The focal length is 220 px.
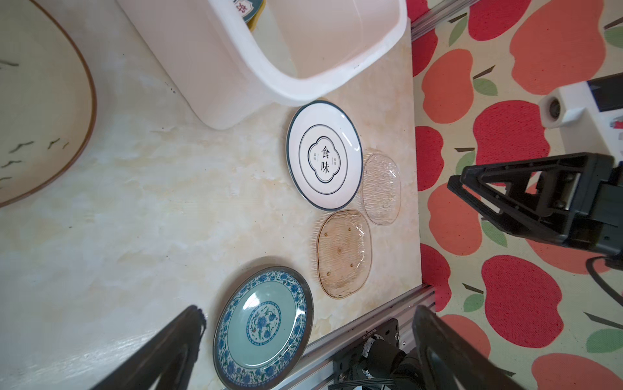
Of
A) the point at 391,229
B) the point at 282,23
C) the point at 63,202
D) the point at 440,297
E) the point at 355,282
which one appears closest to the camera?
the point at 63,202

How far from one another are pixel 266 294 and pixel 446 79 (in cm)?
69.8

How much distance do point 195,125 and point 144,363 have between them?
0.26 meters

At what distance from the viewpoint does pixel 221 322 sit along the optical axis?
262 mm

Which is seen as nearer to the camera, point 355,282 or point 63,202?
point 63,202

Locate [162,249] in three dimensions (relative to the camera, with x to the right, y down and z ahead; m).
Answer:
(-0.162, 0.061, 0.244)

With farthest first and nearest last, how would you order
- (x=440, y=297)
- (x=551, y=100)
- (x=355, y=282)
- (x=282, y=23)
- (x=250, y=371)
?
(x=440, y=297)
(x=355, y=282)
(x=282, y=23)
(x=250, y=371)
(x=551, y=100)

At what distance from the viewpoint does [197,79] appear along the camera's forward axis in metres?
0.20

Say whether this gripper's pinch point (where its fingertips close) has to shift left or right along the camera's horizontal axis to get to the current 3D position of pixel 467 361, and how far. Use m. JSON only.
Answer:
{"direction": "right", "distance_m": 0.048}

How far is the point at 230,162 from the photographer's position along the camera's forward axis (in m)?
0.29

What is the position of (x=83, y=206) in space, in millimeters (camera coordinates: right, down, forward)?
(-213, 14, 207)

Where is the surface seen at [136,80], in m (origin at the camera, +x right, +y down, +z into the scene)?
(-0.185, -0.112, 0.237)

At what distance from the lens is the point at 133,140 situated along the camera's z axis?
0.23 m

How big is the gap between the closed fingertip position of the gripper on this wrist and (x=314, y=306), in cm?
30.5

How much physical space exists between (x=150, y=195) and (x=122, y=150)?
5.1 centimetres

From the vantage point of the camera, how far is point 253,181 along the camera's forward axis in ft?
1.03

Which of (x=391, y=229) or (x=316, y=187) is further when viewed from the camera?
(x=391, y=229)

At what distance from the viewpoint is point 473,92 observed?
567 millimetres

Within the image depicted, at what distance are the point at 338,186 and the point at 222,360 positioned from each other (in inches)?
11.66

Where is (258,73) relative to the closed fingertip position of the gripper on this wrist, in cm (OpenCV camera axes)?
(-2.7, -11.5, 3.5)

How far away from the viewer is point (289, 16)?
32.9cm

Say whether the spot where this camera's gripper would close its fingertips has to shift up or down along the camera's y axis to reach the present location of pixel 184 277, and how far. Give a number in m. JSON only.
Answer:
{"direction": "down", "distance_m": 0.044}

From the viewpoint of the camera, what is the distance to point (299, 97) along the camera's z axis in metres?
0.15

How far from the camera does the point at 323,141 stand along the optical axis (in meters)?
0.39

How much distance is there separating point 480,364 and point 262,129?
31.6cm

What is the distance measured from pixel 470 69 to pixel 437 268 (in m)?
0.52

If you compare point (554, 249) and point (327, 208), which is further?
point (554, 249)
